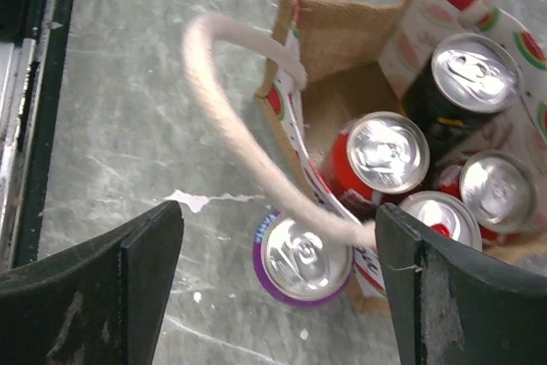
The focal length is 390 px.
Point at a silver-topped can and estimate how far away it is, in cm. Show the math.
Position in the image: (302, 270)
Edge pixels: (254, 244), (344, 287)
Size in the image = sqrt((344 - 254)^2 + (287 - 244)^2) = 100 px
Actual size: about 6.0 cm
Depth = focal length * actual size / size in the image = 390 * 6.0 / 100 = 23.4 cm
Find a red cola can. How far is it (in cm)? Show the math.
Position in the image: (492, 182)
Edge pixels: (462, 158), (528, 229)
Size in the image = sqrt((528 - 462)^2 + (229 - 158)^2) = 97 px
Actual size: about 6.0 cm
Depth = focal length * actual size / size in the image = 390 * 6.0 / 97 = 24.1 cm
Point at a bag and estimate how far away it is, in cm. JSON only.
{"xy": [349, 60], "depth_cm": 31.1}
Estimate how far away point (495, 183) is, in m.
0.253
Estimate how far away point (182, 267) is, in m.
0.333
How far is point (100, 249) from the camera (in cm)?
9.2
